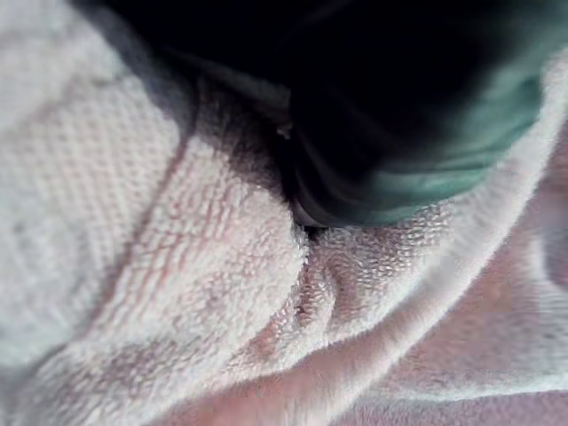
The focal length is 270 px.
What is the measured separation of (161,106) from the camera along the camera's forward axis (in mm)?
81

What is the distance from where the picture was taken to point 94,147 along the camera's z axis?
73mm

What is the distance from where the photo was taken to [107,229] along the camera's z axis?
0.072 metres

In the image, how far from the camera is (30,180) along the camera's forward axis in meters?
0.067

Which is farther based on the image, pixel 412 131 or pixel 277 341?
pixel 277 341

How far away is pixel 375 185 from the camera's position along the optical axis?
70 millimetres

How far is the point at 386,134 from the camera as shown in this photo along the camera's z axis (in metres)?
0.060

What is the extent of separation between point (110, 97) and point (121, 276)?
0.171 ft

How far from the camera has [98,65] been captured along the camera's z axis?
0.263 feet

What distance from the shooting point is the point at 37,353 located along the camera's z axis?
72mm

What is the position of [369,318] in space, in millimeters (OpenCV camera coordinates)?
(24, 29, 83)

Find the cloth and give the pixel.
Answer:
[222,267]

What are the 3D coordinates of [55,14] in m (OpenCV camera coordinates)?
(-0.067, -0.059, 0.075)

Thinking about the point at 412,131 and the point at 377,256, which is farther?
the point at 377,256

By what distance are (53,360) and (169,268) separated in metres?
0.041

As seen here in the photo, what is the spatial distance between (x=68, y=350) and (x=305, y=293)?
0.218ft

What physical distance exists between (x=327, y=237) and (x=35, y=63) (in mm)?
95
